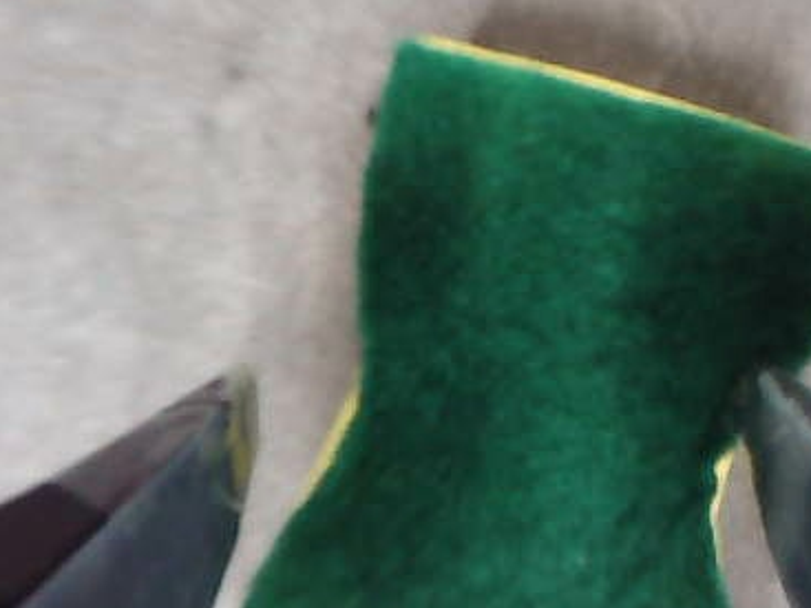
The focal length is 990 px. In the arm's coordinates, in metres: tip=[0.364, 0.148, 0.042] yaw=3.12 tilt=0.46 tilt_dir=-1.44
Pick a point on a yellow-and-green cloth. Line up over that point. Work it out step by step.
Yellow-and-green cloth: at (575, 381)
Going straight down, the gripper lands at: (502, 393)
Offset right in the image ≈ 0.010 m
Offset up in the image ≈ 0.003 m
Image right, in the arm's axes = (cos(yaw), sin(yaw)) = (cos(3.12), sin(3.12)) = (-1.000, 0.022)
Image up, in the arm's axes = (-sin(yaw), cos(yaw)) = (-0.022, -1.000)
Move = offset right × image right + offset up × image up = 0.010 × (-1.000, 0.022) + 0.003 × (-0.022, -1.000) = (-0.010, -0.003) m
Target = tip + move = (0.364, 0.148) + (-0.010, -0.003) = (0.354, 0.145) m
Length of the move = √((-0.010)² + (-0.003)²) = 0.010 m
Lined up to begin with (within 0.02 m)? 0.010 < 0.02, so yes
